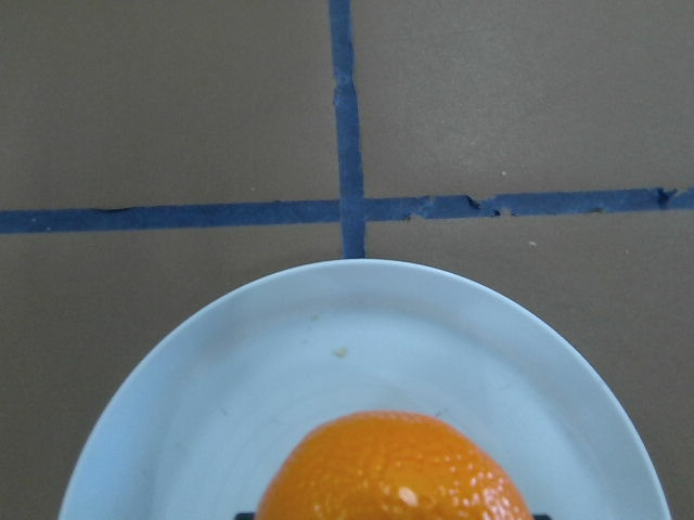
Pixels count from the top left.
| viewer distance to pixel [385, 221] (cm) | 20.1 |
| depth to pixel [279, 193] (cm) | 20.4 |
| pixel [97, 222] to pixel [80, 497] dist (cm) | 10.1 |
